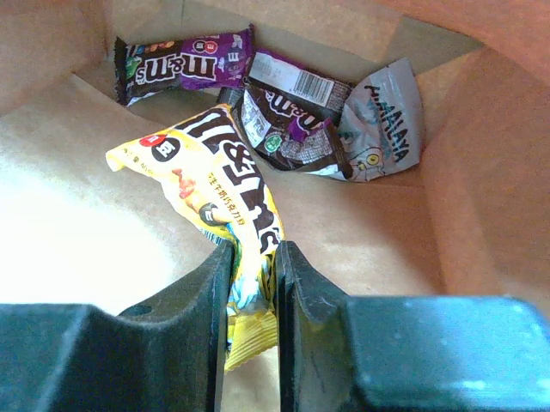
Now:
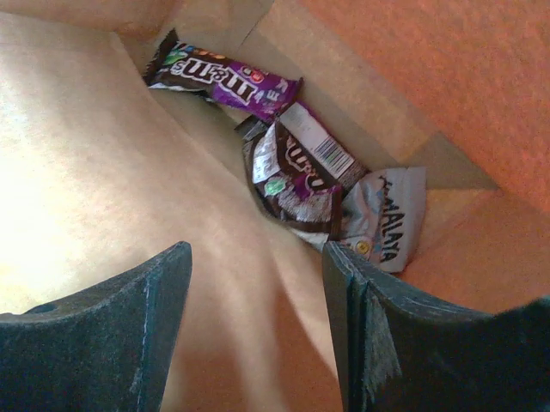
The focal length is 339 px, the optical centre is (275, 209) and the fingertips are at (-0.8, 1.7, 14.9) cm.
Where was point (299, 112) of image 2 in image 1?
[264, 60]
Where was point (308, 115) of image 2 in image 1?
[273, 59]
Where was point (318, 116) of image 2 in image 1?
[283, 55]
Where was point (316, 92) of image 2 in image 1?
[271, 32]
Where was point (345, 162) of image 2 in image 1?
[326, 88]
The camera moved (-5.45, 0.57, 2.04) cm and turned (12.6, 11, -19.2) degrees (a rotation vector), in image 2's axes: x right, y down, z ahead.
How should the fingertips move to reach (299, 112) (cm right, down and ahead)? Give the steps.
Match in image 1: (264, 60)
Lens distortion: small
Corrected for the turn = (264, 60) rotated by (-12.6, -11, 19.2) degrees = (237, 134)
Shift in x = 237 − 299 = -62 px
Pixels from centre = 237 − 275 = -38 px
Depth = (focal length × move right − pixels from centre × move ahead) ÷ shift = (339 × (-5.45) − (-38) × 2.04) ÷ (-62) = (-1847.55 − (-77.52)) ÷ (-62) = -1770.03 ÷ (-62) = 28.5 cm
Right of the camera = (x − centre x) × depth ÷ focal length = (299 − 275) × 28.5 ÷ 339 = 2.0 cm
Down from the camera = (y − centre y) × depth ÷ focal length = (112 − 209) × 28.5 ÷ 339 = -8.2 cm
Offset = (right, down, depth) − fingertips = (2.0, -8.2, 28.5) − (-0.8, 1.7, 14.9) = (2.8, -9.9, 13.6) cm
Between the fingers? no
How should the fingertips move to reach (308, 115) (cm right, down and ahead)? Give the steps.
Match in image 1: (273, 59)
Lens distortion: small
Corrected for the turn = (273, 59) rotated by (-12.6, -11, 19.2) degrees = (245, 136)
Shift in x = 245 − 308 = -63 px
Pixels from centre = 245 − 275 = -30 px
Depth = (focal length × move right − pixels from centre × move ahead) ÷ shift = (339 × (-5.45) − (-30) × 2.04) ÷ (-63) = (-1847.55 − (-61.2)) ÷ (-63) = -1786.35 ÷ (-63) = 28.4 cm
Right of the camera = (x − centre x) × depth ÷ focal length = (308 − 275) × 28.4 ÷ 339 = 2.8 cm
Down from the camera = (y − centre y) × depth ÷ focal length = (115 − 209) × 28.4 ÷ 339 = -7.9 cm
Offset = (right, down, depth) − fingertips = (2.8, -7.9, 28.4) − (-0.8, 1.7, 14.9) = (3.6, -9.6, 13.5) cm
Between the fingers? no
